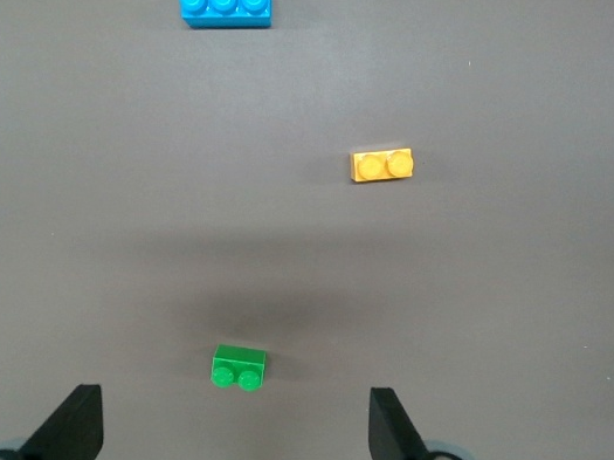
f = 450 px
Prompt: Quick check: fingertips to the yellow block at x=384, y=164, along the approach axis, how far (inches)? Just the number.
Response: 13.1

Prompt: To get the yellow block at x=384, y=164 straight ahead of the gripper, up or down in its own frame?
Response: up

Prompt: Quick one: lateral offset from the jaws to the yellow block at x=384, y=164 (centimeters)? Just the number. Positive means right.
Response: 13.6

